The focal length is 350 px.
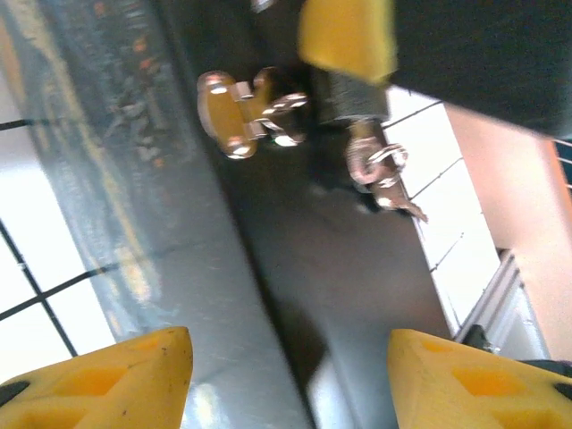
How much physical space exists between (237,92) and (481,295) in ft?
1.911

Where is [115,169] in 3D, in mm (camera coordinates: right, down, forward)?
(-64, -18, 134)

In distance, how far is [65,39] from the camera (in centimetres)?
13.1

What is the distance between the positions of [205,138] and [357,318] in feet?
0.231

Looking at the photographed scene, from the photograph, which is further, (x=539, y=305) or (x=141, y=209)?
(x=539, y=305)

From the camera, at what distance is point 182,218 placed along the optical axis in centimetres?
10.7

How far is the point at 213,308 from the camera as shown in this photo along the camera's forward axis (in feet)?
0.364

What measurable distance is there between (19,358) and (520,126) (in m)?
0.250

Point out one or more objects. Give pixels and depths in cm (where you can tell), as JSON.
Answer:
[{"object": "ring", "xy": [389, 161]}, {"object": "metal latch", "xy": [246, 112], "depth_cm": 9.4}, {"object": "key", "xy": [362, 161], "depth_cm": 11.6}]

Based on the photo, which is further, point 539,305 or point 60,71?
point 539,305

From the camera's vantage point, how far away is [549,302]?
64.7 cm

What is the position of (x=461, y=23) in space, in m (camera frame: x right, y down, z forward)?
(0.031, -0.034, 0.061)

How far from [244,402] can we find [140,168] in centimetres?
8.5

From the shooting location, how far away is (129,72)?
0.104 meters

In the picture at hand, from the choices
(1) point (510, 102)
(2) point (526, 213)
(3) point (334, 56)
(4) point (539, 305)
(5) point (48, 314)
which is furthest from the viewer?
(4) point (539, 305)

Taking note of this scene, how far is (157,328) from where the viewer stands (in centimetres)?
15.5

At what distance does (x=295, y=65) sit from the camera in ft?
0.357

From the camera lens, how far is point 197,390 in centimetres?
14.0
